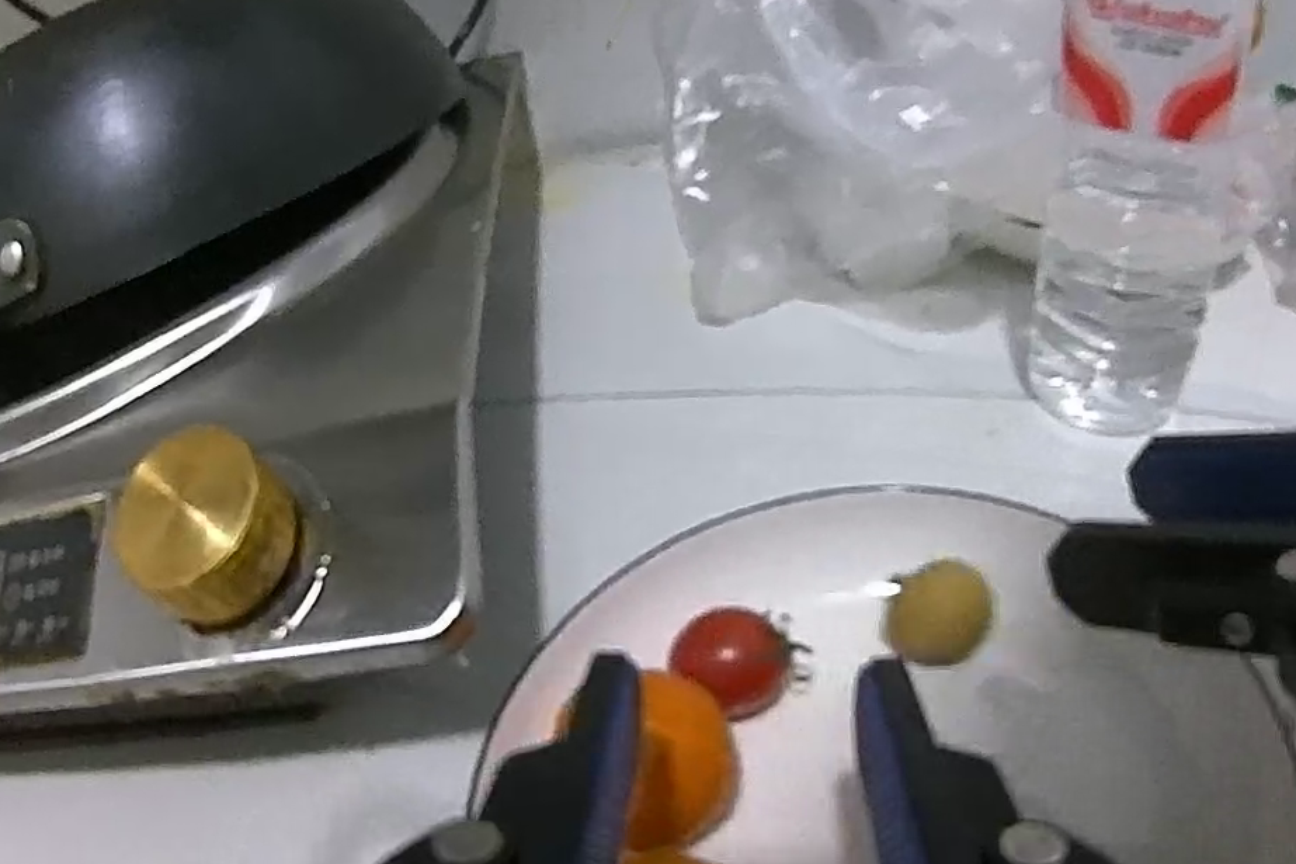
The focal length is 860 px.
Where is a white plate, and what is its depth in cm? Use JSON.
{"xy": [1139, 743], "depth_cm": 18.3}
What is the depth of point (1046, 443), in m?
0.282
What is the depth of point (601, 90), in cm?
51.0
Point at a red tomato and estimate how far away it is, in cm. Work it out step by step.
Location: (733, 655)
Edges: (689, 621), (781, 694)
Apparent size = sqrt((781 - 689)**2 + (694 - 621)**2) = 117 px
True size ~ 2.8 cm
Depth = focal length * true size / apparent size = 860 * 2.8 / 117 = 20.6 cm
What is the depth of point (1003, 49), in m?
0.238
